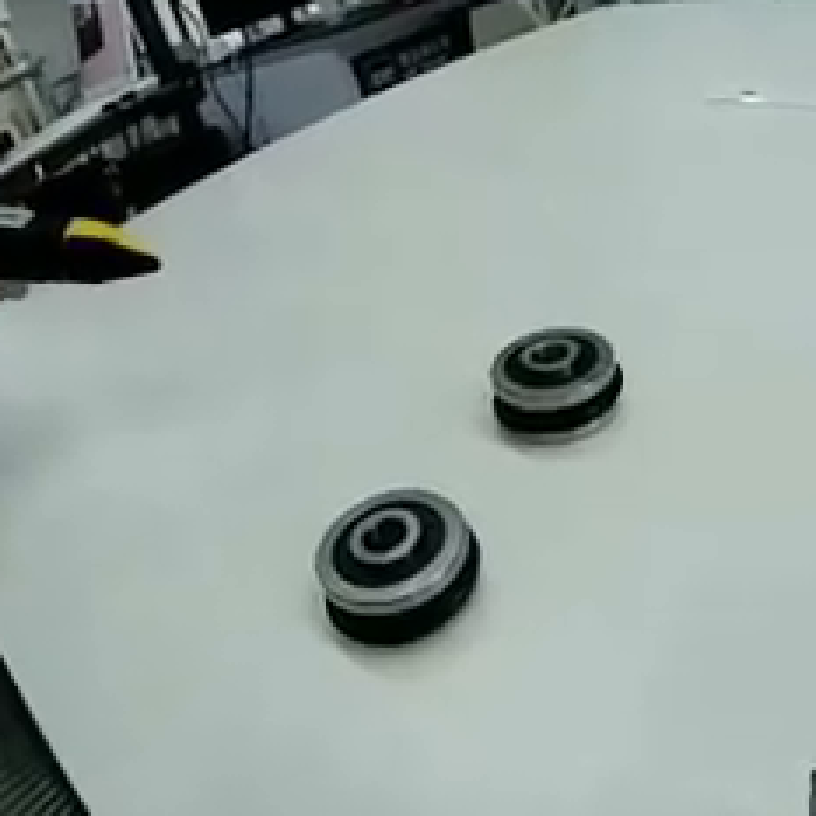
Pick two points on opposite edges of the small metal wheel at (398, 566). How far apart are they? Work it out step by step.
Real size: about 4.2 cm
Opposite edges: (327, 602), (471, 530)
Apparent size = sqrt((471 - 327)^2 + (602 - 530)^2) = 161 px
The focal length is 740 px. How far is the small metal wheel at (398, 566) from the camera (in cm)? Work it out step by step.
Distance from the camera = focal length * real size / apparent size = 740 * 4.2 / 161 = 19.3 cm
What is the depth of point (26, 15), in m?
4.33
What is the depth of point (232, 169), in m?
0.72
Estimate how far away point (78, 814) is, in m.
0.18
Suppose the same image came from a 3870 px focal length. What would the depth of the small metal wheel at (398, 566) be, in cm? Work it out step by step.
Distance from the camera = focal length * real size / apparent size = 3870 * 4.2 / 161 = 101.0 cm
